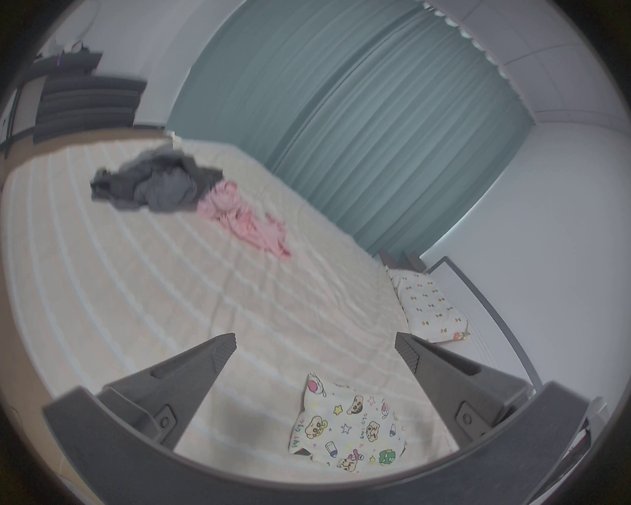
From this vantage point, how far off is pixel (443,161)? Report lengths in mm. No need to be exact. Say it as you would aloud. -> one thousand one hundred eighty-three millimetres
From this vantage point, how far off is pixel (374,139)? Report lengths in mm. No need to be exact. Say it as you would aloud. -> one thousand two hundred twenty-four millimetres
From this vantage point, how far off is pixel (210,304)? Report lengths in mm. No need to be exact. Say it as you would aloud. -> three hundred thirteen millimetres
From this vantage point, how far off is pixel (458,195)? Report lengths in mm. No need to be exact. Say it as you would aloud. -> one thousand two hundred ninety-nine millimetres
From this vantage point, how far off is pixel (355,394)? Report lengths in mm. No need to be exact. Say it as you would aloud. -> three hundred twelve millimetres
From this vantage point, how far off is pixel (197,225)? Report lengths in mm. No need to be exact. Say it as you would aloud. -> four hundred thirty-two millimetres
